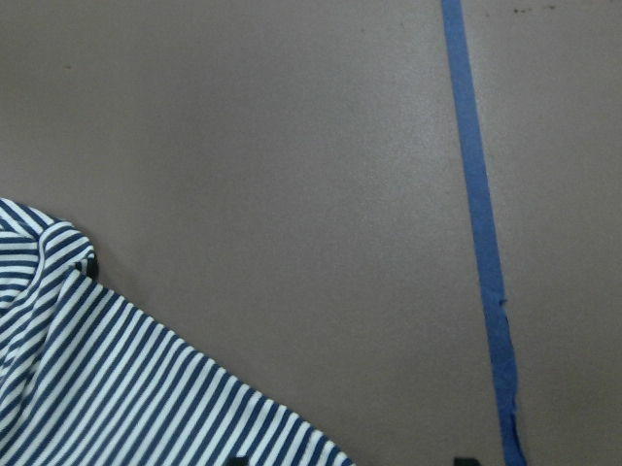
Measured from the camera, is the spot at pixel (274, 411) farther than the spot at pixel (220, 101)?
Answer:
no
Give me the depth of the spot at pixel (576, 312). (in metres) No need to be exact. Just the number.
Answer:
0.19
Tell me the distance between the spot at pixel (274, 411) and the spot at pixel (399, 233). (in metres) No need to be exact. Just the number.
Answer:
0.10
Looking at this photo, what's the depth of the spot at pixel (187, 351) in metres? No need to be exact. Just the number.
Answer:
0.20
